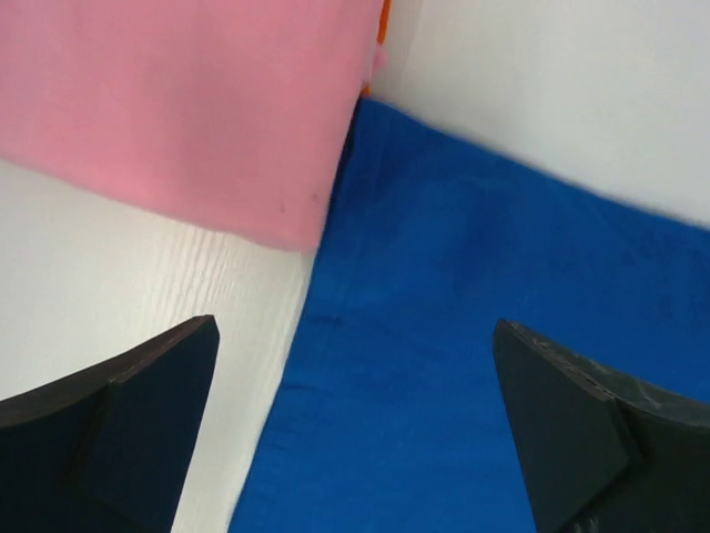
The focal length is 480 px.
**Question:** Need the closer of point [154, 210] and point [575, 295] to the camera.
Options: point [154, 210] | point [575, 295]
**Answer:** point [154, 210]

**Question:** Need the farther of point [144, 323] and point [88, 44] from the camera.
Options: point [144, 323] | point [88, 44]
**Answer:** point [144, 323]

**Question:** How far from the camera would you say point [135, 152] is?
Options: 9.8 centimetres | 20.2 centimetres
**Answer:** 20.2 centimetres

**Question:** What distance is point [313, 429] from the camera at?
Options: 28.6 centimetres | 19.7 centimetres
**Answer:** 28.6 centimetres

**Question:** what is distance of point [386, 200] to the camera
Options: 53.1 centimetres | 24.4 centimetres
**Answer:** 24.4 centimetres

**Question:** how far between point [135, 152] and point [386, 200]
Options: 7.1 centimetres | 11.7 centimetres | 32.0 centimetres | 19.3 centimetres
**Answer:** 11.7 centimetres

